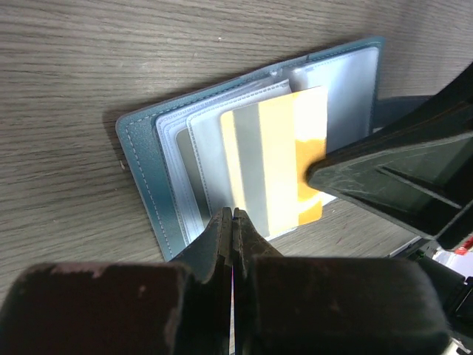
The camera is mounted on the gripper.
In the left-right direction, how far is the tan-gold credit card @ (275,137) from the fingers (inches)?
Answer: 0.9 inches right
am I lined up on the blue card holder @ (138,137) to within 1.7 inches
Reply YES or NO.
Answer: NO
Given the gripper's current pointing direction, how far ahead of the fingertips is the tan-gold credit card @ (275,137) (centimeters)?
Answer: 2.5 centimeters
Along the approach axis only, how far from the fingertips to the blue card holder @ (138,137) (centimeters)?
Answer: 0.6 centimeters
